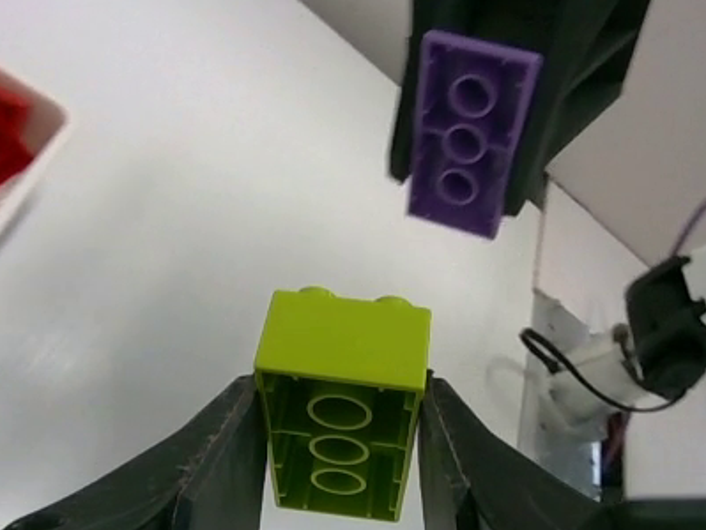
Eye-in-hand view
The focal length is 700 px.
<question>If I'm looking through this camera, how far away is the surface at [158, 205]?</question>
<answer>Around 46.3 centimeters</answer>
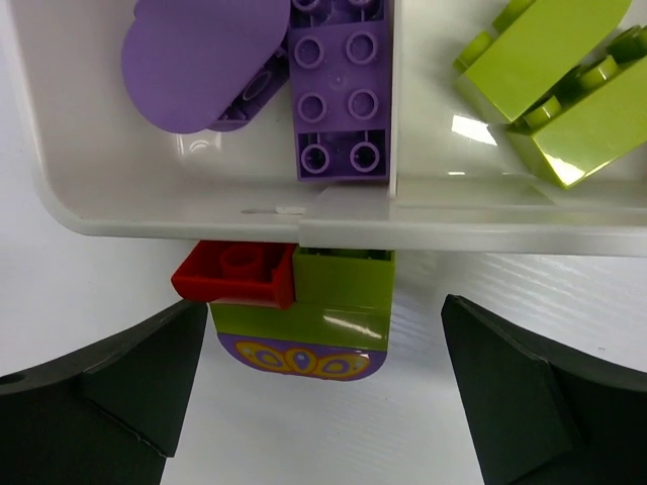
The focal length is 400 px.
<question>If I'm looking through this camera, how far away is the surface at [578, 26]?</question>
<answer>Around 10.0 centimeters</answer>
